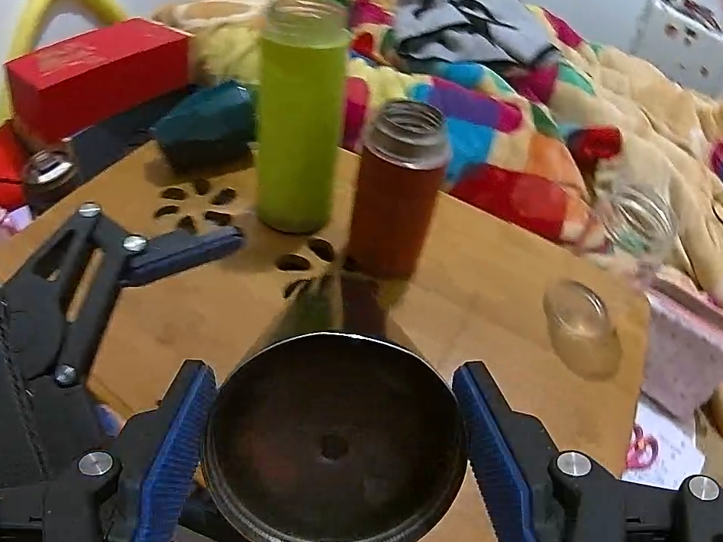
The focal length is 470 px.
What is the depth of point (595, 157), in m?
0.615
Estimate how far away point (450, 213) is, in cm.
43.0
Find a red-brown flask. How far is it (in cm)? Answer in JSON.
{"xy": [401, 191], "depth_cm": 30.3}
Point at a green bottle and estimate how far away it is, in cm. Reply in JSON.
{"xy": [301, 122], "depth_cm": 31.6}
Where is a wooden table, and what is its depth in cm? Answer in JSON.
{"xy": [492, 275], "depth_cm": 37.9}
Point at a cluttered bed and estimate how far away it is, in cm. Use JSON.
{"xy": [607, 114], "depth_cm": 69.1}
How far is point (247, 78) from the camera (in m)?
0.680
